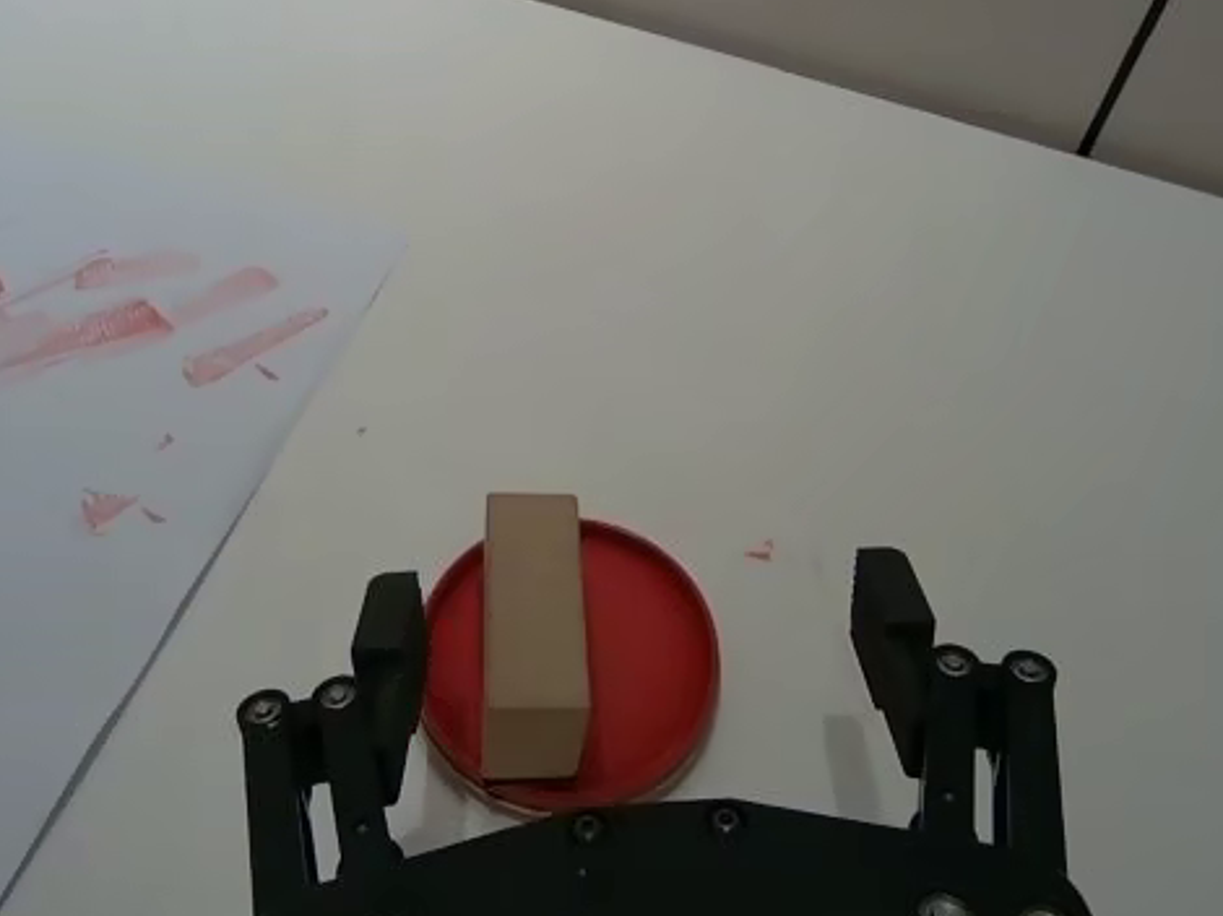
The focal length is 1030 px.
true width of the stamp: 1.9 cm
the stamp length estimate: 5.6 cm
